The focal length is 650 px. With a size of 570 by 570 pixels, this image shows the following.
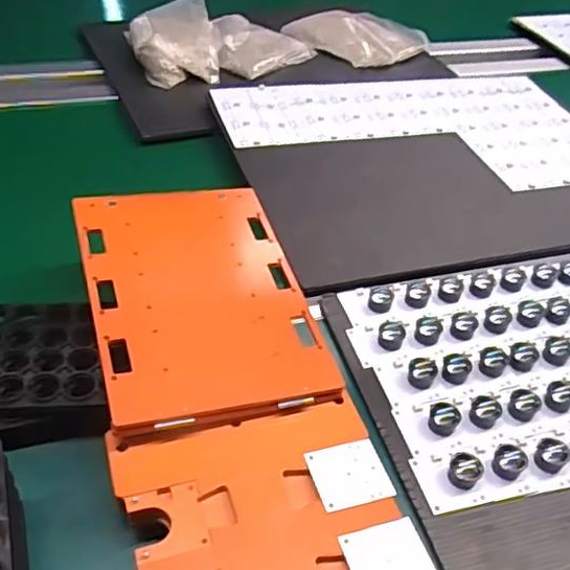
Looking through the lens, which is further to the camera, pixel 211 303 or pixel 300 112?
pixel 300 112

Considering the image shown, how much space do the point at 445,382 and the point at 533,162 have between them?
0.382m

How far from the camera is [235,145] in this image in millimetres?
741

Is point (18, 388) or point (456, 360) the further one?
point (456, 360)

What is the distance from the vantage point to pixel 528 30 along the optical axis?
44.08 inches

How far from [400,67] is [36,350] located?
70.7 centimetres

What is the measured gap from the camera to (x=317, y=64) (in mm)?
944

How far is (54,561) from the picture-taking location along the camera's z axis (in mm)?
387

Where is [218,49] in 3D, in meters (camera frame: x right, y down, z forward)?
(-0.090, -0.316, 0.886)

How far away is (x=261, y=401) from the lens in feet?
1.439

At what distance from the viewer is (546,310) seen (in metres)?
0.572

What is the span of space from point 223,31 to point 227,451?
740 mm

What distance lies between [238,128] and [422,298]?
12.69 inches

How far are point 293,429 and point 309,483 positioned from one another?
0.132ft

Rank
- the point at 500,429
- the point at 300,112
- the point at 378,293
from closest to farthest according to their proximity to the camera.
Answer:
1. the point at 500,429
2. the point at 378,293
3. the point at 300,112

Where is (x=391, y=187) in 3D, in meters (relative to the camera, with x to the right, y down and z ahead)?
(0.125, -0.114, 0.769)

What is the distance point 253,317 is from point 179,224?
0.382ft

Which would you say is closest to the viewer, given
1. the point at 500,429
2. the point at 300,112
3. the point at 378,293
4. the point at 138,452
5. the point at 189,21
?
the point at 138,452

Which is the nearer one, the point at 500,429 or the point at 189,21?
the point at 500,429

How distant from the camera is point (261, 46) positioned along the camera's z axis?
3.024 feet

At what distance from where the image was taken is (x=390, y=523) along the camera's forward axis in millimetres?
385

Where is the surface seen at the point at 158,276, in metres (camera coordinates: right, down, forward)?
(-0.097, -0.006, 0.498)

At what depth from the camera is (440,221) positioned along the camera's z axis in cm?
75.4
